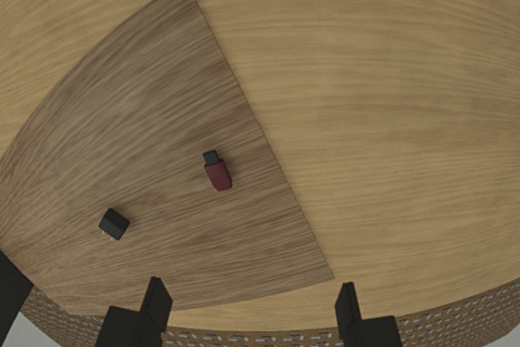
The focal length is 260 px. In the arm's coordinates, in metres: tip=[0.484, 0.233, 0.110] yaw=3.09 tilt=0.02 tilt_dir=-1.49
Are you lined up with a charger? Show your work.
Charger: pixel (113, 224)
Spot straight below the gripper: (261, 157)
Offset right in the image ~ -0.160 m
Offset up in the image ~ -0.069 m
Image right, in the arm's axes = (cos(yaw), sin(yaw)) = (cos(3.09), sin(3.09)) = (-0.999, 0.052)
Image up, in the arm's axes = (-sin(yaw), cos(yaw)) = (-0.052, -0.999)
Move = offset right * image right + offset up * image up = -0.160 * (-0.999, 0.052) + (-0.069) * (-0.052, -0.999) = (0.163, 0.061) m
Goal = tip + move = (0.484, 0.233) + (0.163, 0.061) = (0.647, 0.294) m
Distance to move = sqrt(0.163**2 + 0.061**2) = 0.174 m
Lined up (within 0.02 m)? 0.174 >= 0.02, so no
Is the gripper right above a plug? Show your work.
Plug: pixel (217, 171)
Spot straight below the gripper: (261, 157)
Offset right in the image ~ -0.037 m
Offset up in the image ~ -0.009 m
Image right, in the arm's axes = (cos(yaw), sin(yaw)) = (cos(3.09), sin(3.09)) = (-0.999, 0.052)
Image up, in the arm's axes = (-sin(yaw), cos(yaw)) = (-0.052, -0.999)
Move = offset right * image right + offset up * image up = -0.037 * (-0.999, 0.052) + (-0.009) * (-0.052, -0.999) = (0.037, 0.007) m
Goal = tip + move = (0.484, 0.233) + (0.037, 0.007) = (0.521, 0.240) m
Distance to move = sqrt(0.037**2 + 0.007**2) = 0.038 m
Lined up (within 0.02 m)? 0.038 >= 0.02, so no
